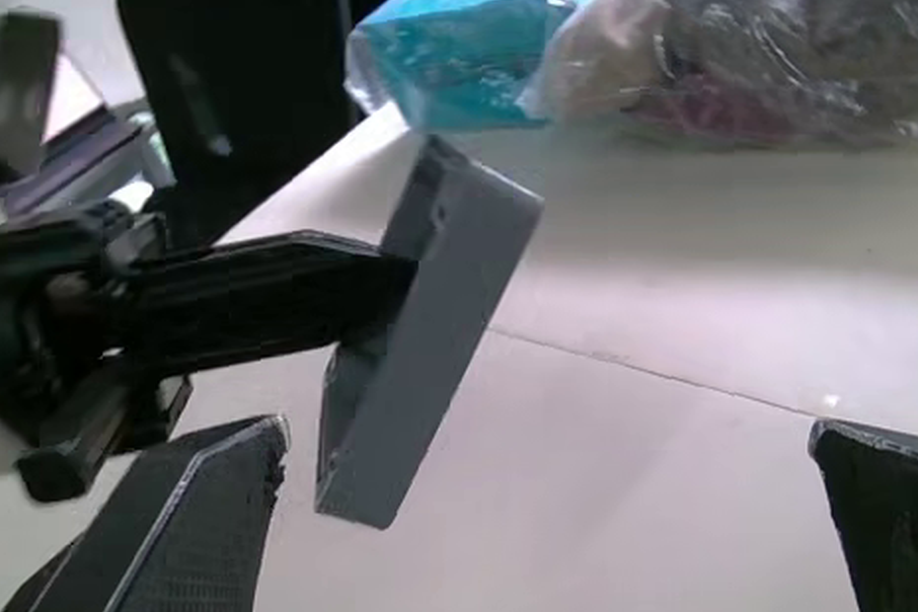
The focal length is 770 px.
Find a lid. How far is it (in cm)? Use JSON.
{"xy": [435, 328], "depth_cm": 17.7}
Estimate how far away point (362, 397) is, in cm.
18.1
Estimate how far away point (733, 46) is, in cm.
37.7
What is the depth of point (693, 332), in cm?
33.6
